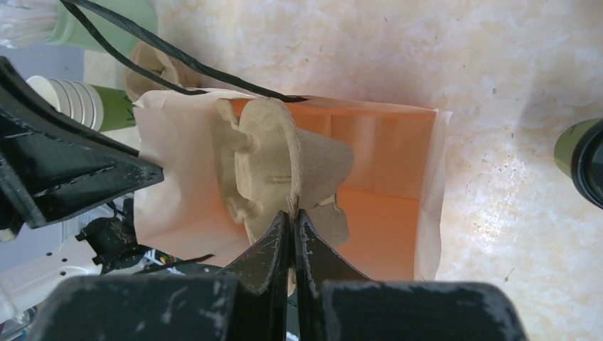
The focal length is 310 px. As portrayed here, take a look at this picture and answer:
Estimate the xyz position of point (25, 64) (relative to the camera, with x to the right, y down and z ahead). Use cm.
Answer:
(-53.2, -20.9, 58.5)

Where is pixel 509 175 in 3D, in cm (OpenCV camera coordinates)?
(24.9, 0.3, 36.6)

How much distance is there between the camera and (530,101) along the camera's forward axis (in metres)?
0.345

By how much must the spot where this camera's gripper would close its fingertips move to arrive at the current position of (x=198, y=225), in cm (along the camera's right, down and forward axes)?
(-8.6, 2.6, 11.8)

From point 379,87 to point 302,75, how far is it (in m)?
0.112

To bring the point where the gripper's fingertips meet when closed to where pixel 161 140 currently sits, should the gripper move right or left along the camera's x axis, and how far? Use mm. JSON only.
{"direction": "left", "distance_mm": 105}

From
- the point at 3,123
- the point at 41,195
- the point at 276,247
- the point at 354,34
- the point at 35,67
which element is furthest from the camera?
the point at 35,67

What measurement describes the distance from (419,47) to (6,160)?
0.405m

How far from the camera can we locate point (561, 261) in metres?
0.360

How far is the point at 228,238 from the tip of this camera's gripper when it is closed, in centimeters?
13.0

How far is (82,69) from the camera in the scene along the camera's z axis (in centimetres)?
67.7

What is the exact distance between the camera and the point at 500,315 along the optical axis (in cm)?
3.2

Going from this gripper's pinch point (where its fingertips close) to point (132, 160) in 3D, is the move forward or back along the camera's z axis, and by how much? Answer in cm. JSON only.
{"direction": "forward", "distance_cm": 7.3}

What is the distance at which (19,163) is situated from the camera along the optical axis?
18.4 centimetres

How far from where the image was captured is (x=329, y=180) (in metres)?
0.180

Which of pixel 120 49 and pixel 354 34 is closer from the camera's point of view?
pixel 354 34

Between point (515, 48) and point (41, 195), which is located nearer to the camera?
point (41, 195)

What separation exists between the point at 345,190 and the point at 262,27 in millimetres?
272

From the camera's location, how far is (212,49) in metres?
0.496

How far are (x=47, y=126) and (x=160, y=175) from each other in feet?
0.244

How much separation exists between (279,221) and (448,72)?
0.342 m

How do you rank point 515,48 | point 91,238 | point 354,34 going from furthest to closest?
point 91,238, point 354,34, point 515,48

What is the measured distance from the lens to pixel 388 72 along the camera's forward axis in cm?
39.9

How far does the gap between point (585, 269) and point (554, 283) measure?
0.035m

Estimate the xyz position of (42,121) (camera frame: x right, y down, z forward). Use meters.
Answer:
(-0.161, -0.032, 0.188)

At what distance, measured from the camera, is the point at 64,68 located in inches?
25.50

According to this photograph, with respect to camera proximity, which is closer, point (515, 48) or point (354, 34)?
point (515, 48)
